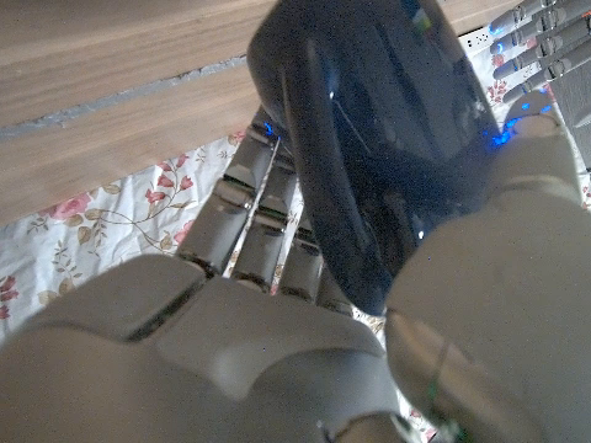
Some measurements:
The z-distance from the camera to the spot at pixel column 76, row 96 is 8.9 inches.
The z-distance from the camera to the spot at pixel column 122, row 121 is 11.6 inches.
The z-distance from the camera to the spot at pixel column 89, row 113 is 10.1 inches.
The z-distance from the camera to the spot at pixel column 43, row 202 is 16.2 inches.
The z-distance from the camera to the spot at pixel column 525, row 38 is 11.4 inches.
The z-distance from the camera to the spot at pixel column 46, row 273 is 17.8 inches.
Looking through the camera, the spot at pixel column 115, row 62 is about 8.2 inches away.
